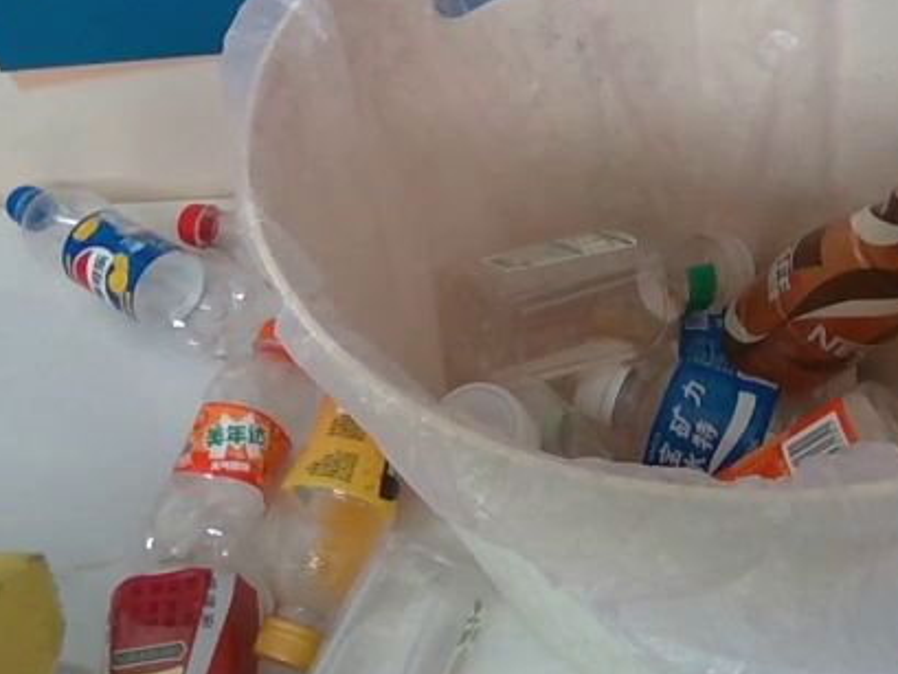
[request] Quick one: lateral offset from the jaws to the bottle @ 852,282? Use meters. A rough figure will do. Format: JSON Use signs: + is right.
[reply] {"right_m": 0.15}
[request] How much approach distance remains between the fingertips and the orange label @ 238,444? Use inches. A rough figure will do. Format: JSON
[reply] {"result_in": 12}
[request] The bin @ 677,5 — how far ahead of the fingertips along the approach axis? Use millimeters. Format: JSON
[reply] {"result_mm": 309}
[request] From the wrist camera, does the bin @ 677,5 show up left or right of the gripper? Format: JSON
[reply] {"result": "right"}
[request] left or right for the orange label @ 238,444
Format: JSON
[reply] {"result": "left"}
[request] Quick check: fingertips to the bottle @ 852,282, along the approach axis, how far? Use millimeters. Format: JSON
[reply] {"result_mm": 251}
